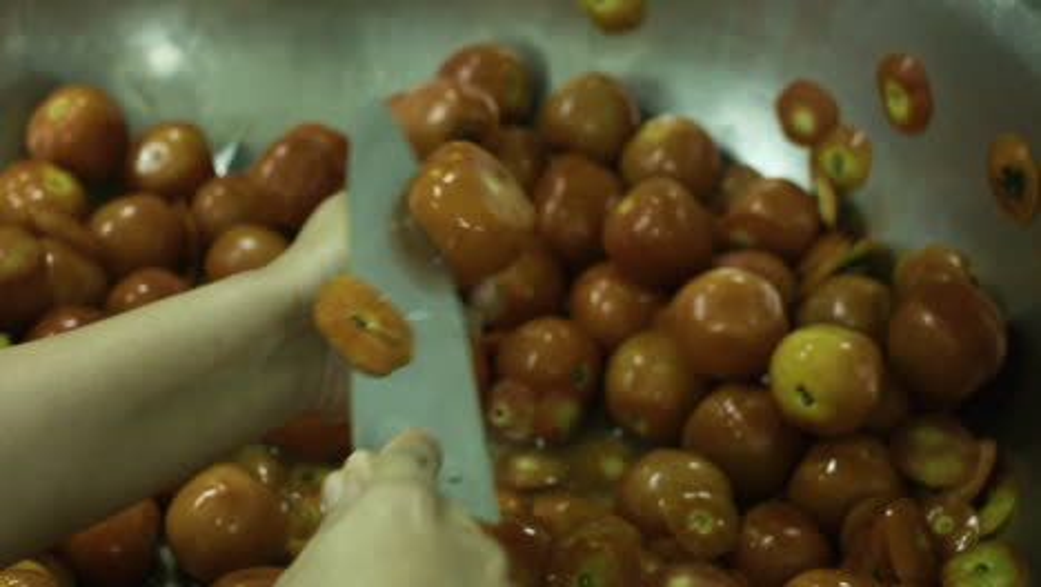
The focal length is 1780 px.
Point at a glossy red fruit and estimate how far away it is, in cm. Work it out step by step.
Position in the image: (659, 234)
Opposite edges: (615, 207), (708, 265)
Span in pixels = √((708 - 615)² + (265 - 207)²) = 110 px
Actual span ≈ 5.8 cm
Distance = focal length · actual span / span in pixels = 1780 · 5.8 / 110 = 93.9 cm
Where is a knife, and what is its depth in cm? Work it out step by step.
Position in the image: (425, 312)
Opposite edges: (363, 112), (470, 512)
Span in pixels = √((470 - 363)² + (512 - 112)²) = 414 px
Actual span ≈ 17.6 cm
Distance = focal length · actual span / span in pixels = 1780 · 17.6 / 414 = 75.7 cm
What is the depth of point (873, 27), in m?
0.95
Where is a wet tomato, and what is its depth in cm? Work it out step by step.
Position in the image: (472, 210)
Opposite edges: (439, 150), (503, 267)
Span in pixels = √((503 - 439)² + (267 - 150)²) = 133 px
Actual span ≈ 6.4 cm
Distance = focal length · actual span / span in pixels = 1780 · 6.4 / 133 = 85.7 cm
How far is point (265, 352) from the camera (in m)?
0.81
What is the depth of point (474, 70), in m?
1.04
